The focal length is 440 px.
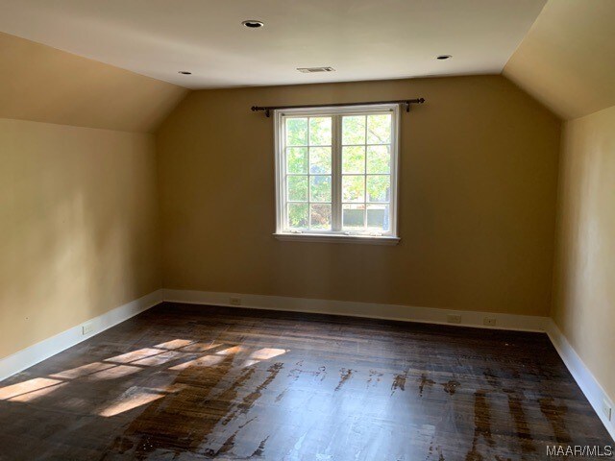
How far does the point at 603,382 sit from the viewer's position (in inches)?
110

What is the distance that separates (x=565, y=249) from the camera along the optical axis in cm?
376

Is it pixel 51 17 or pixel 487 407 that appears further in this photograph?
pixel 487 407

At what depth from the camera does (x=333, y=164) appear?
4590 mm

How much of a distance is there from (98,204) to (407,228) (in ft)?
9.96

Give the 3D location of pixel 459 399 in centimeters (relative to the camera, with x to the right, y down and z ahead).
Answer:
(104, 116, 303)

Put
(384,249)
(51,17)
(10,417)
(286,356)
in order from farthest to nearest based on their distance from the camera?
1. (384,249)
2. (286,356)
3. (10,417)
4. (51,17)

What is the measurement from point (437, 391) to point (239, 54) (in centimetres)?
280

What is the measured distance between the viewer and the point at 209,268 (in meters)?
5.07

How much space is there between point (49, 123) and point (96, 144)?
566 mm

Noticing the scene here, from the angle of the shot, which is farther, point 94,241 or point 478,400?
point 94,241

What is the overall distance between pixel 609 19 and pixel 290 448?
263 centimetres

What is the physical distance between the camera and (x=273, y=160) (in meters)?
4.68

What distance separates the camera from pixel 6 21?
240cm

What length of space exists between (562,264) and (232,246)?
326 centimetres

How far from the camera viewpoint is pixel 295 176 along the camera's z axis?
4.75 m

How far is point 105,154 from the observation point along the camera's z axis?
4320 mm

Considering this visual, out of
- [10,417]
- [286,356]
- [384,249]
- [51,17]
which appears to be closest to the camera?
[51,17]

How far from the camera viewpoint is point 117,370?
3.47 meters

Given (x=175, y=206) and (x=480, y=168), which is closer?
(x=480, y=168)

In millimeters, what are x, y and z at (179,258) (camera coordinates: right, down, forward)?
(-1496, 331, 5156)

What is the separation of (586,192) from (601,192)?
1.00 feet

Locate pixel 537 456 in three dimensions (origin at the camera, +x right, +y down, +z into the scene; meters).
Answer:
(1.27, 1.25, 2.44)
